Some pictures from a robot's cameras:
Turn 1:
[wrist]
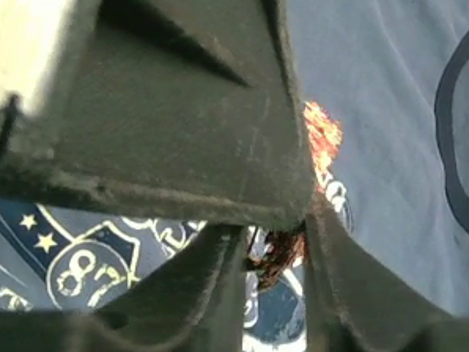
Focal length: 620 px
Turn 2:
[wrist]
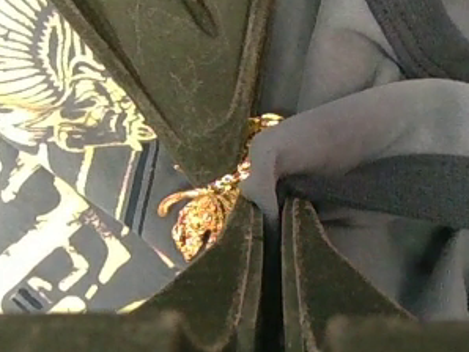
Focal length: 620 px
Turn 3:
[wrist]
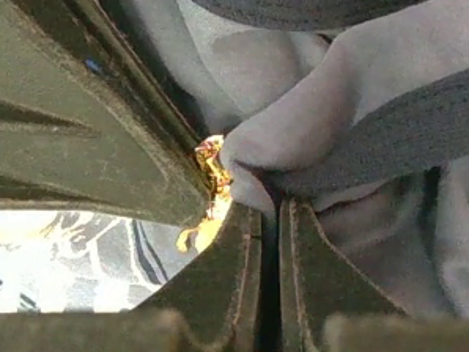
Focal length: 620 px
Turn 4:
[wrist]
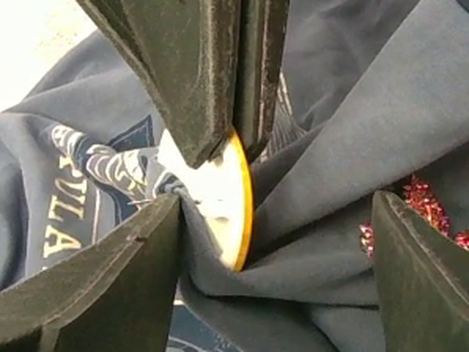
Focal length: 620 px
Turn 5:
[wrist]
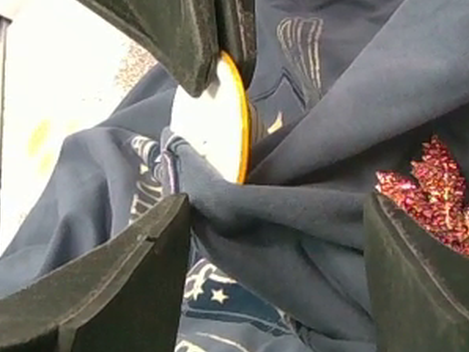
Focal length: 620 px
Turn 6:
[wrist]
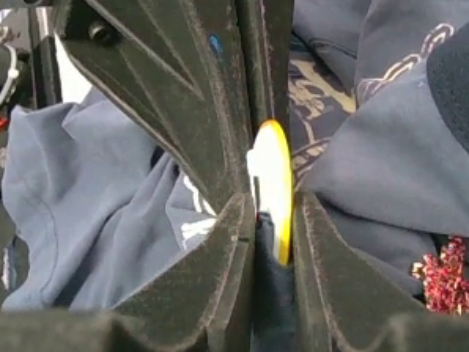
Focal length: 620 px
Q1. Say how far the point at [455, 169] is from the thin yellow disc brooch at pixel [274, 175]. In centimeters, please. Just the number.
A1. 6

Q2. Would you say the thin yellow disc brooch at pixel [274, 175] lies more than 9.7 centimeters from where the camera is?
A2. yep

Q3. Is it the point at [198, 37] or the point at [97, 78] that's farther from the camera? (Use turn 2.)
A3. point at [97, 78]

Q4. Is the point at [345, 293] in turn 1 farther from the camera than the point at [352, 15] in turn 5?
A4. nope

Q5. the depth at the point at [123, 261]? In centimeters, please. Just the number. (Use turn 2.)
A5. 17

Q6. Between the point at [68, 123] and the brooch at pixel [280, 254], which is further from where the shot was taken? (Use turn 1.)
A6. brooch at pixel [280, 254]

